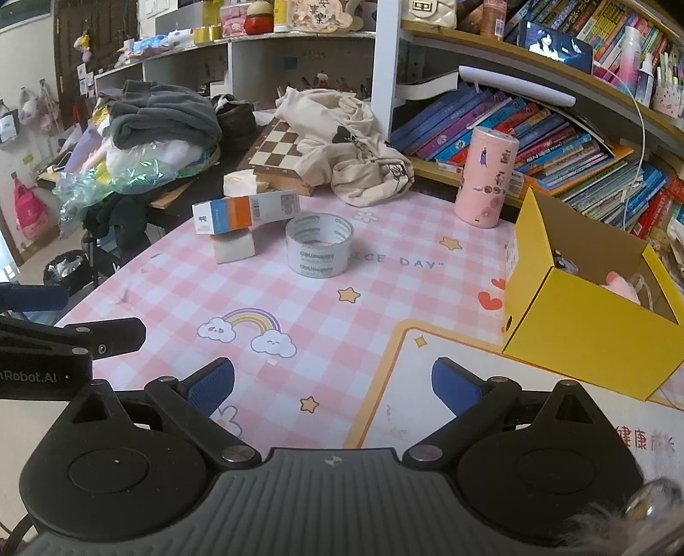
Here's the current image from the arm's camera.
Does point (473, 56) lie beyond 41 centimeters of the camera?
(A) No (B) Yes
B

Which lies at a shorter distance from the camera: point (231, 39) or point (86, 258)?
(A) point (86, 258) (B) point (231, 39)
B

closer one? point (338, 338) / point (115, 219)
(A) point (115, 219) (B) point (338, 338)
B

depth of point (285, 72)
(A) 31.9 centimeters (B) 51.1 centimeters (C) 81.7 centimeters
C

